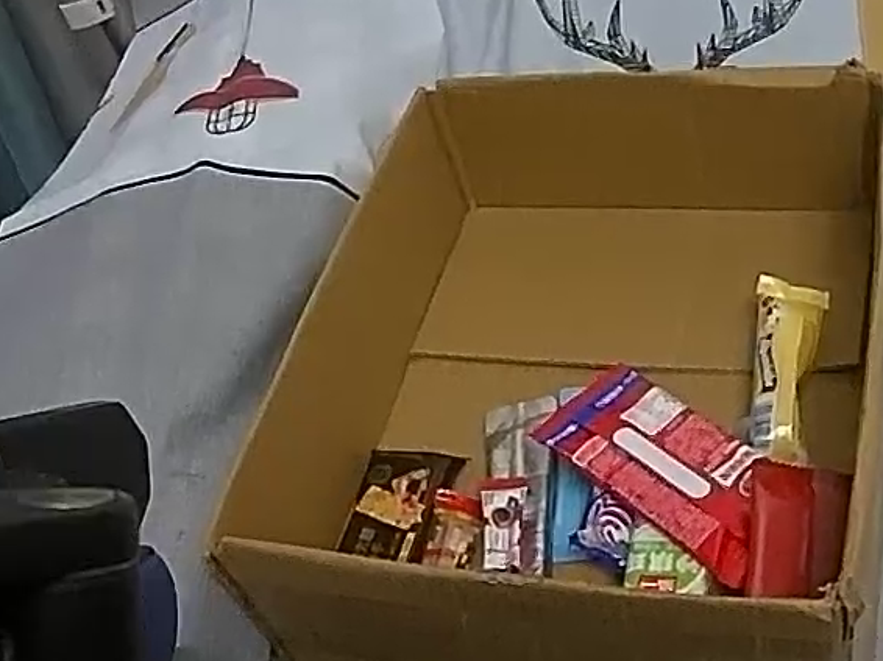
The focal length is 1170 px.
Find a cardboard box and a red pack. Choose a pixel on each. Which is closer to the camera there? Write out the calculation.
Cardboard box: at (545, 231), depth ≈ 73.4 cm
Red pack: at (623, 429), depth ≈ 57.2 cm
Compare the depths: 57.2 < 73.4
Closer to the camera: red pack
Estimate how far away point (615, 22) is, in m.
0.770
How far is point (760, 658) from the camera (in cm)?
43.4
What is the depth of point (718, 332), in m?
0.654
